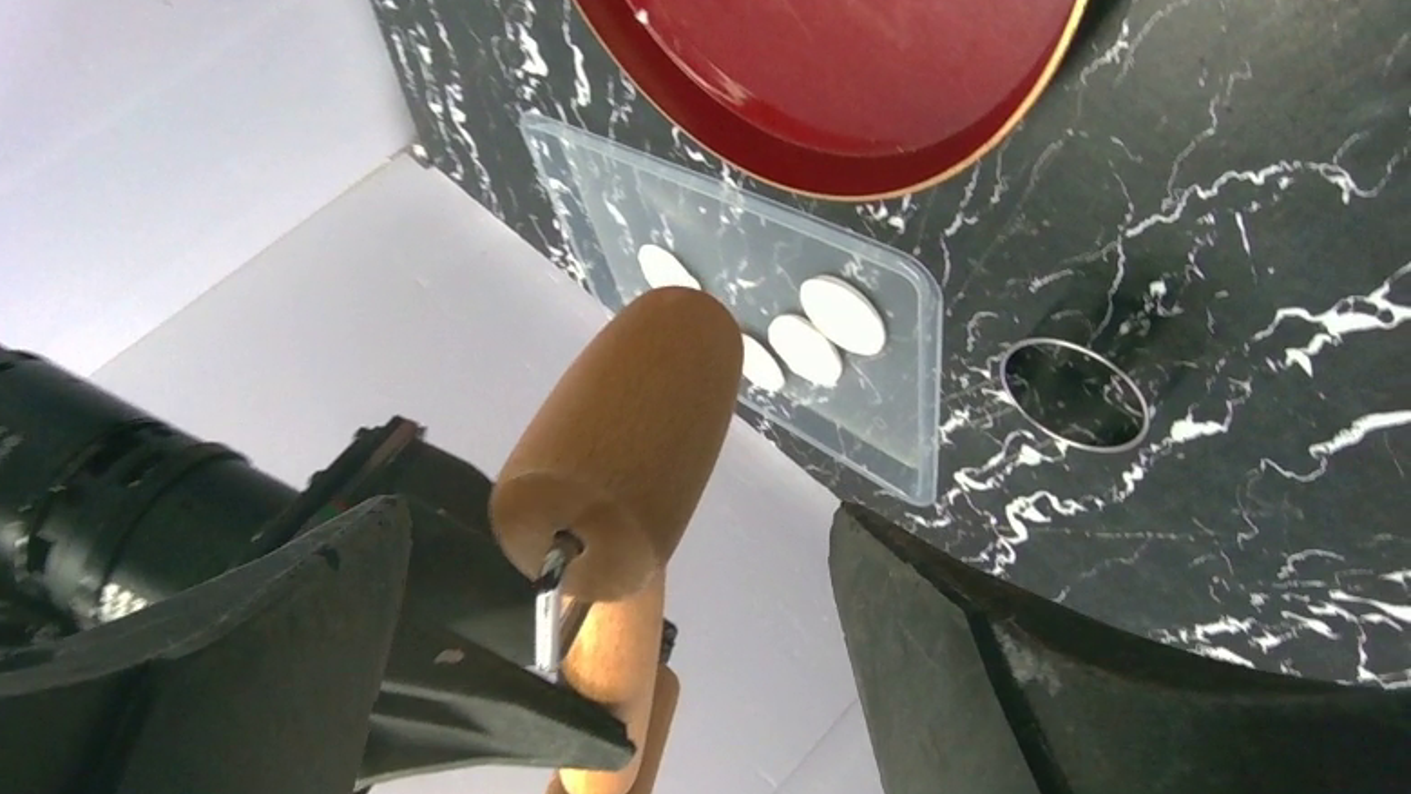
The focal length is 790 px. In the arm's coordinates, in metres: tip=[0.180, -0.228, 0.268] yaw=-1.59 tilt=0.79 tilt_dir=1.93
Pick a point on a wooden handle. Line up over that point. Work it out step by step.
Wooden handle: at (613, 655)
Going straight down, the gripper lands: above the picture
Offset right in the picture: about 0.015 m
Offset up in the picture: about -0.023 m
Picture right, in the arm's axes = (cos(yaw), sin(yaw)) = (cos(-1.59), sin(-1.59)) = (-0.019, -1.000)
Picture up, in the arm's axes = (-sin(yaw), cos(yaw)) = (1.000, -0.019)
Move = offset right * picture right + offset up * picture up = 0.015 * (-0.019, -1.000) + (-0.023) * (1.000, -0.019) = (-0.023, -0.015) m
Target = tip + move = (0.180, -0.228) + (-0.023, -0.015) = (0.157, -0.243) m
Length of the move = sqrt((-0.023)^2 + (-0.015)^2) = 0.027 m
Lined up before moving (within 0.02 m)? 0.027 >= 0.02, so no
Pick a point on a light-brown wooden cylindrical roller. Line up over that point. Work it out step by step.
Light-brown wooden cylindrical roller: at (613, 457)
Going straight down, the gripper lands: above the picture
Offset right in the picture: about 0.002 m
Offset up in the picture: about 0.038 m, ignoring height (the point only appears below the landing spot because of the viewpoint)
Picture right, in the arm's axes = (cos(yaw), sin(yaw)) = (cos(-1.59), sin(-1.59)) = (-0.019, -1.000)
Picture up, in the arm's axes = (-sin(yaw), cos(yaw)) = (1.000, -0.019)
Move = offset right * picture right + offset up * picture up = 0.002 * (-0.019, -1.000) + 0.038 * (1.000, -0.019) = (0.038, -0.003) m
Target = tip + move = (0.180, -0.228) + (0.038, -0.003) = (0.218, -0.231) m
Length of the move = sqrt(0.038^2 + (-0.003)^2) = 0.038 m
Lined up before moving (within 0.02 m)? 0.038 >= 0.02, so no
